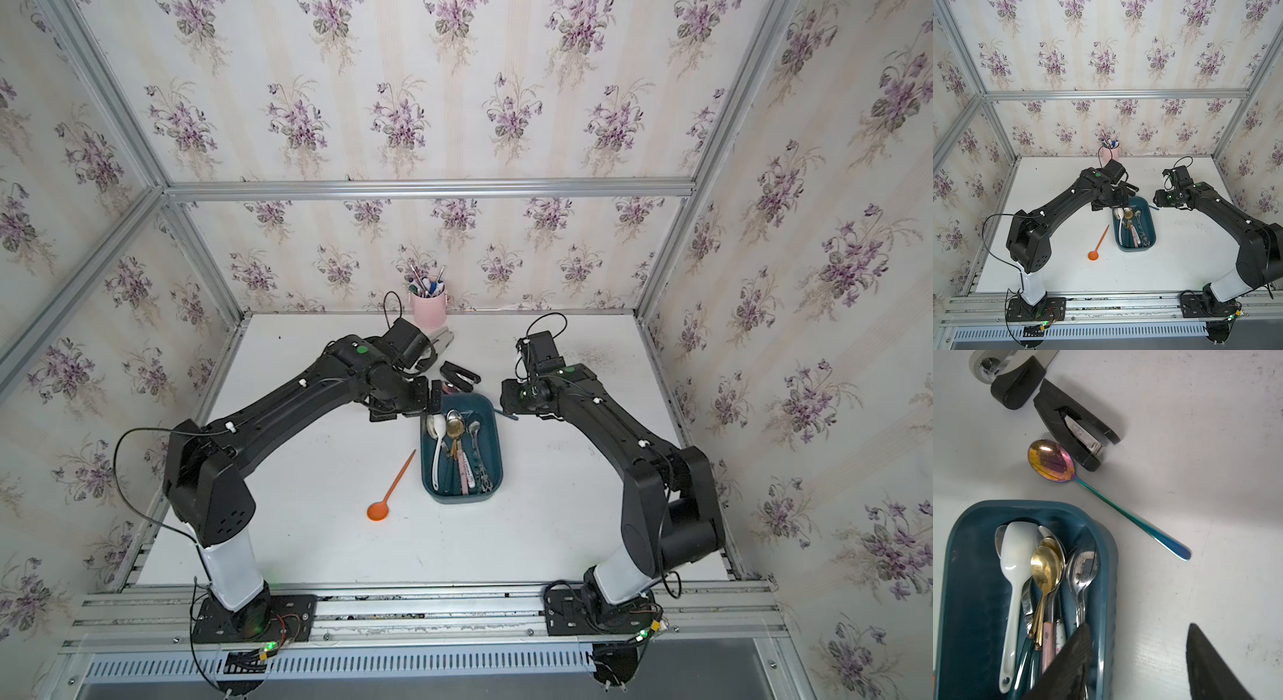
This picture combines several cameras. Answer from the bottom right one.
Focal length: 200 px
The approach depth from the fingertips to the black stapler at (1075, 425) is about 166 millimetres.
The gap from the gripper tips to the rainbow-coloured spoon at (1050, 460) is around 190 millimetres.
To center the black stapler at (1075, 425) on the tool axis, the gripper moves 60 millimetres left and 79 millimetres up.
